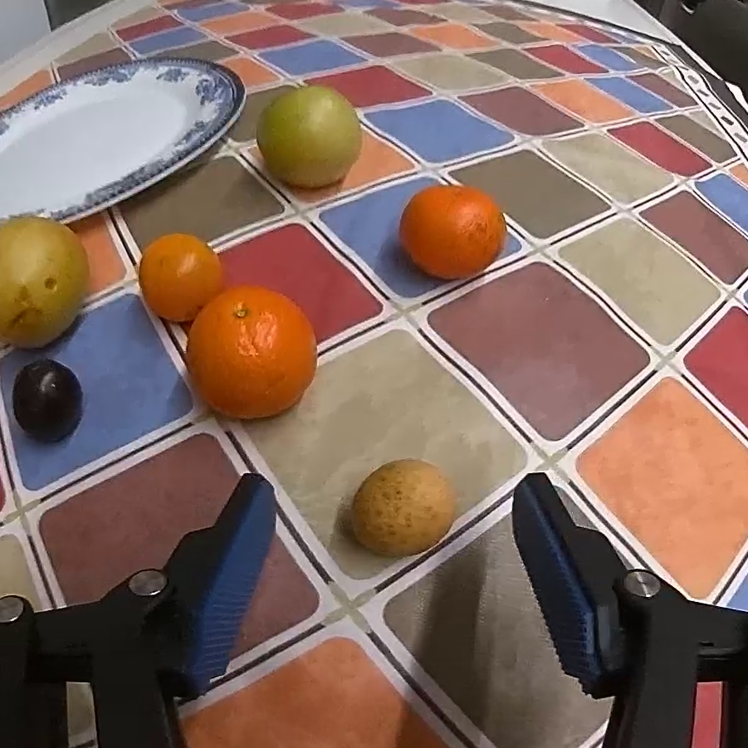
**Question:** What's the depth to the checkered tabletop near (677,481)? Report lengths in cm. Use a full sentence.
**Answer:** In this image, the depth of the checkered tabletop is roughly 15.4 cm.

**Question:** Depth of the speckled brown fruit from the viewer? Report lengths in cm. Use a full sentence.
**Answer:** The speckled brown fruit has a depth from the camera of 12.3 cm.

**Question:** Teleop here, how wide is the speckled brown fruit so I can set the jaws? Report lengths in cm. Tell me briefly.
**Answer:** The width of the speckled brown fruit is 2.9 cm.

**Question:** I want to know how far the speckled brown fruit near (403,506) is from the checkered tabletop. Report lengths in cm. Use a full sentence.
**Answer:** The speckled brown fruit and the checkered tabletop sit about 10.1 cm from each other.

